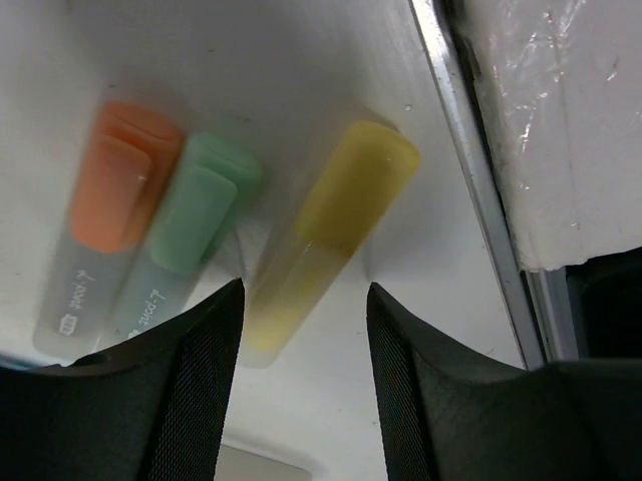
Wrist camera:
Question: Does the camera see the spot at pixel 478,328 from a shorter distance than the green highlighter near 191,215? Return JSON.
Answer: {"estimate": false}

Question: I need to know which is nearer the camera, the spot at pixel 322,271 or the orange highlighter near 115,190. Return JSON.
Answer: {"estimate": "orange highlighter near 115,190"}

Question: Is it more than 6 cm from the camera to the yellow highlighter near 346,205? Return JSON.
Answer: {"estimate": true}

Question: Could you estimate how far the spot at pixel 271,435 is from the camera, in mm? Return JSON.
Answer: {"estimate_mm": 238}

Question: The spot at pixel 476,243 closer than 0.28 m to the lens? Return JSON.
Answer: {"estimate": true}

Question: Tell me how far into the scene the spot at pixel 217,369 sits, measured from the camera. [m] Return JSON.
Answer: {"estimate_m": 0.113}

